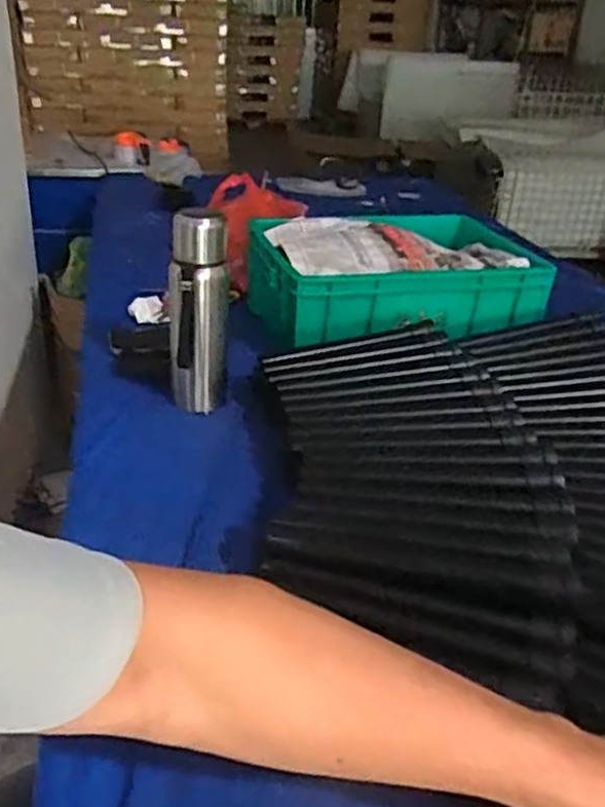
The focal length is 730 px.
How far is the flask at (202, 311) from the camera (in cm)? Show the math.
Edges: (202, 208), (191, 412)
Actual size ≈ 24.6 cm
Apparent size = √((202 - 191)² + (412 - 208)²) = 204 px
Depth = focal length · actual size / apparent size = 730 · 24.6 / 204 = 88.0 cm
